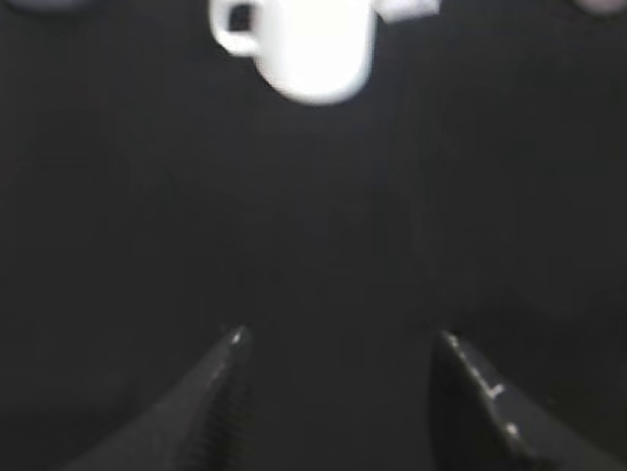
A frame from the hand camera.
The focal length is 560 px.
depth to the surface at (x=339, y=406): 31.0 cm
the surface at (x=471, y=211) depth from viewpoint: 38.6 cm
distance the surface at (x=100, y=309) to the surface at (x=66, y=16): 28.2 cm
